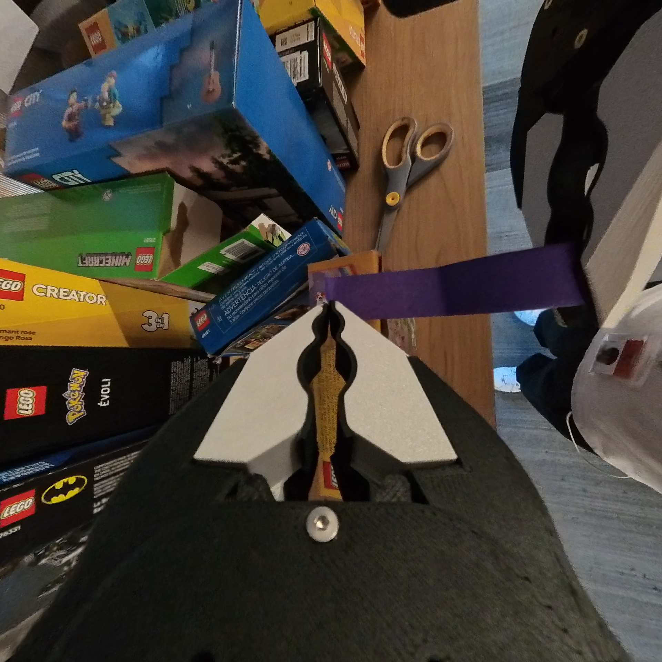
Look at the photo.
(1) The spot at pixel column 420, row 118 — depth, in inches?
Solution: 13.8 in
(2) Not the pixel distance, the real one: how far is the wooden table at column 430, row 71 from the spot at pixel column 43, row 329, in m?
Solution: 0.490 m
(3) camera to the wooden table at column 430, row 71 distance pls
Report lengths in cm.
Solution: 34.8 cm
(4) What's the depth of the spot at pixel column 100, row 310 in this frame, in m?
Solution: 0.248 m
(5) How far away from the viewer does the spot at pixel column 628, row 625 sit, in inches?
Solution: 43.9 in
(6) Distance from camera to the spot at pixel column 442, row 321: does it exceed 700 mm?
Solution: No
